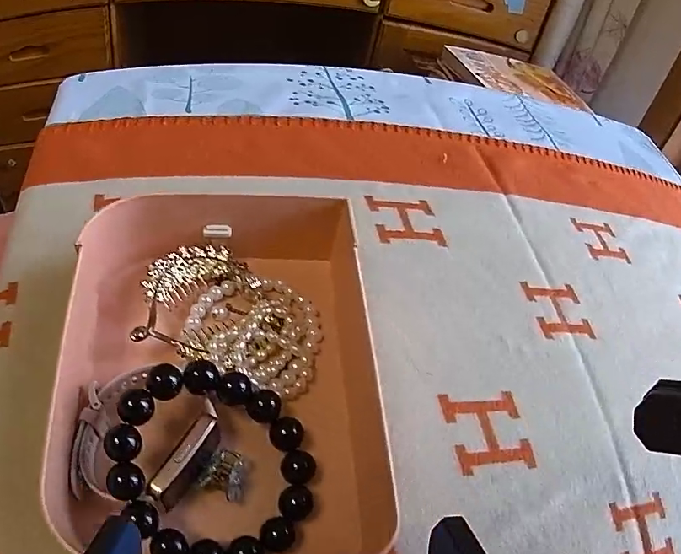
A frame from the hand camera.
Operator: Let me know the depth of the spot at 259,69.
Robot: roughly 451 millimetres
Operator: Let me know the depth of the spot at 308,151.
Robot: roughly 370 millimetres
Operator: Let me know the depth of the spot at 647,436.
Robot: roughly 135 millimetres
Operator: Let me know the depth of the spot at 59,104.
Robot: roughly 375 millimetres
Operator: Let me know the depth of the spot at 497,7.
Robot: roughly 916 millimetres
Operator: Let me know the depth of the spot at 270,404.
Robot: roughly 214 millimetres
